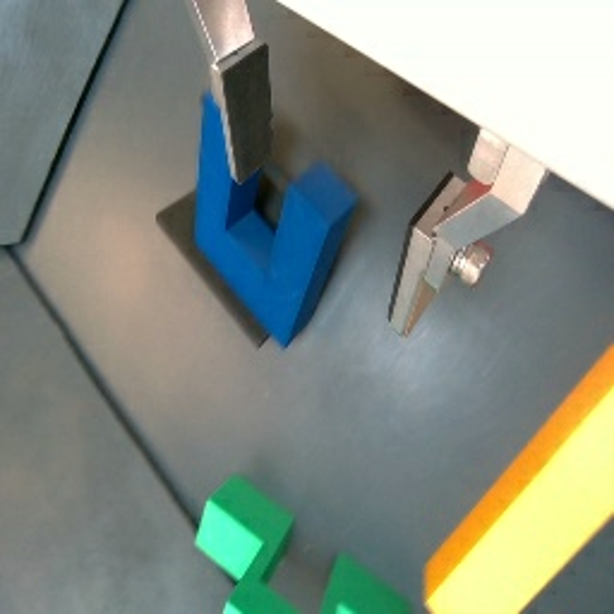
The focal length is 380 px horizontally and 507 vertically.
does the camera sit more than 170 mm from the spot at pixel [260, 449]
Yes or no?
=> Yes.
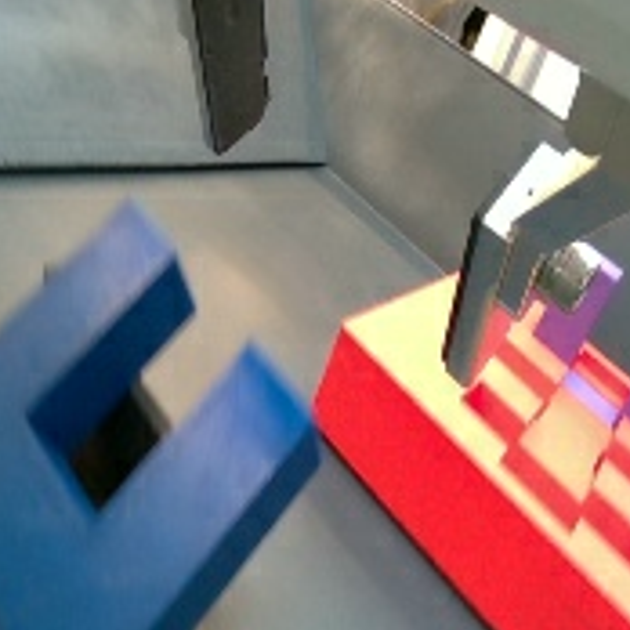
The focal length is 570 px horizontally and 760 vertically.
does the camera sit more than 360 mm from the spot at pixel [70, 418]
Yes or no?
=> No.
